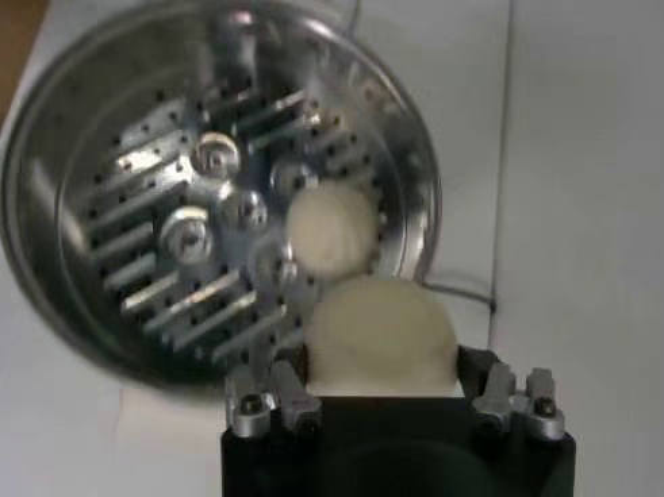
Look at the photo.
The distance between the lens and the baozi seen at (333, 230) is 35 centimeters.
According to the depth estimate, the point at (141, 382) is 28 centimeters from the camera.
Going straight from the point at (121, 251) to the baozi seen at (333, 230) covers 17 centimeters.
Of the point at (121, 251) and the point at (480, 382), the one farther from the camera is the point at (121, 251).
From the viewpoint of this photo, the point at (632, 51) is 69 centimeters away.
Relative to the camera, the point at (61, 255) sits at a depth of 35 centimeters.
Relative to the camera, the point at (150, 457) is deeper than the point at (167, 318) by 11 centimeters.
